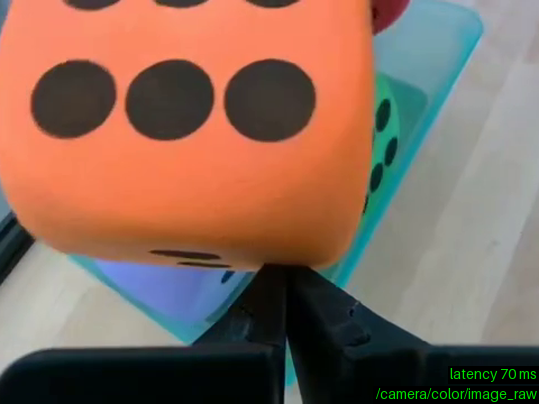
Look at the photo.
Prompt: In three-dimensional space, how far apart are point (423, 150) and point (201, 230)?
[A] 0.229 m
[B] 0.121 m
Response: A

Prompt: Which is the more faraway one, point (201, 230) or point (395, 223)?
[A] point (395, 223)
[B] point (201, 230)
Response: A

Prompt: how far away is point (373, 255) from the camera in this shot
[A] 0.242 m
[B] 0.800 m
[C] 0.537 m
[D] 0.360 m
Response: A

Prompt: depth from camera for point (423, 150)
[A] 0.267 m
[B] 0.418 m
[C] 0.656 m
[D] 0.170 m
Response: A

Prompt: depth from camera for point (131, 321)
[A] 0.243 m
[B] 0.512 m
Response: A

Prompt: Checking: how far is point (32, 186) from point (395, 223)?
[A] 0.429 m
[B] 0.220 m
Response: B

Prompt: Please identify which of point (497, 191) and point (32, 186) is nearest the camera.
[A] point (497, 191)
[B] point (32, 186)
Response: B

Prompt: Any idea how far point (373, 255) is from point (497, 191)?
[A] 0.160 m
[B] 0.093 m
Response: B

